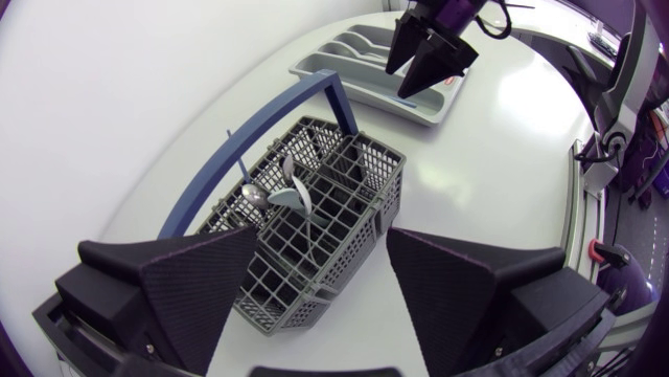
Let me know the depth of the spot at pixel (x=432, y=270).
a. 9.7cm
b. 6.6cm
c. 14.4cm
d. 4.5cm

b. 6.6cm

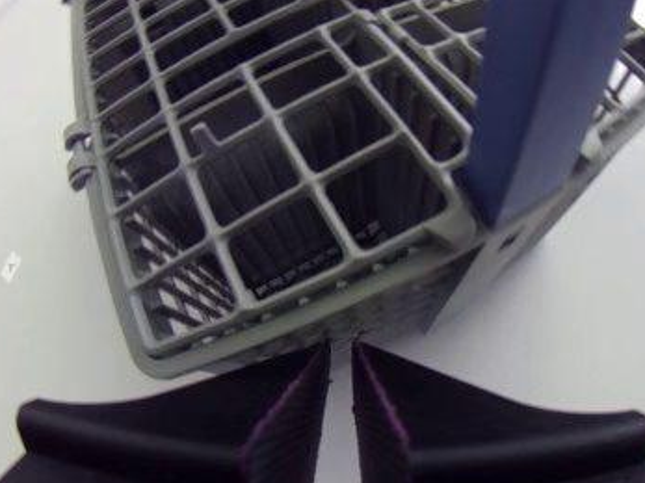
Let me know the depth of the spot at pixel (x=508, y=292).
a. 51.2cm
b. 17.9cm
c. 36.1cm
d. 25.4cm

b. 17.9cm

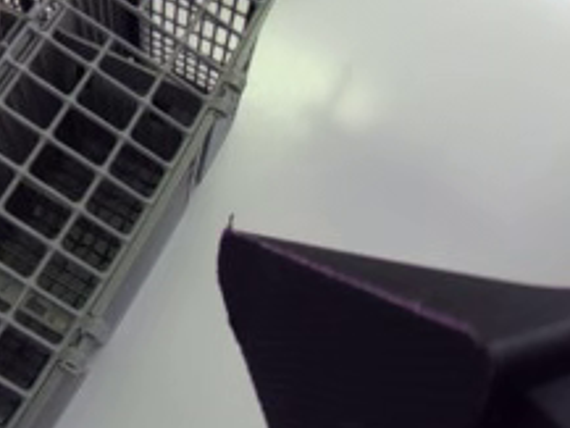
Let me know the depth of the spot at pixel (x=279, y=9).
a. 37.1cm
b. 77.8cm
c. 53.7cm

a. 37.1cm

